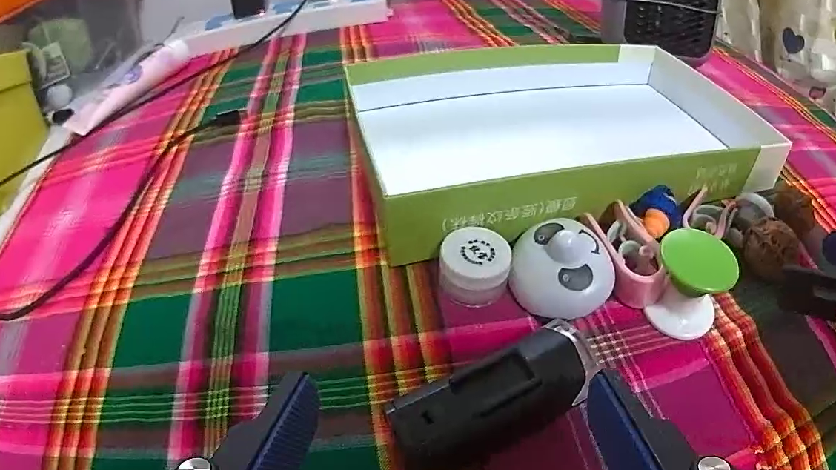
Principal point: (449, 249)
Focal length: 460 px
**Please provide the camera-relative position of the power strip as an (x, y, z) triple in cm, using the convention x forward, y left, z up.**
(42.1, 15.6, 24.8)

**Can you work out the 3D position of the white round gadget relative to the camera? Please use x forward, y left, z up and give the numbers in cm.**
(16.5, -4.2, -0.6)

**Relative to the camera, what is the 3D location of the white jar? Give three values in cm along the axes x forward, y left, z up.**
(16.8, -0.8, -0.2)

